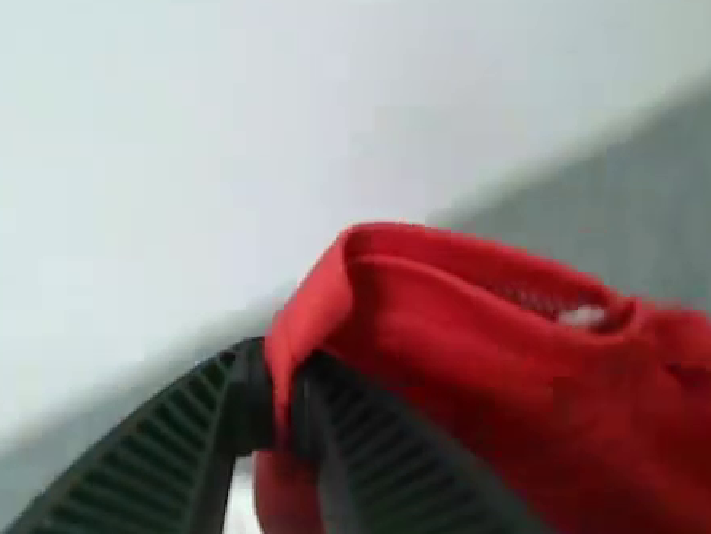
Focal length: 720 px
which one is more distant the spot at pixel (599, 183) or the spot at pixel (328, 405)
The spot at pixel (599, 183)
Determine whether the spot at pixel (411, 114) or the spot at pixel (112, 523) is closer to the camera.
The spot at pixel (112, 523)
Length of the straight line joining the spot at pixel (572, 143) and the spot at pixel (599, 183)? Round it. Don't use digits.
Four centimetres
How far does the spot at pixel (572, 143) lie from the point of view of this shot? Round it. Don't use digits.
Fifty-four centimetres
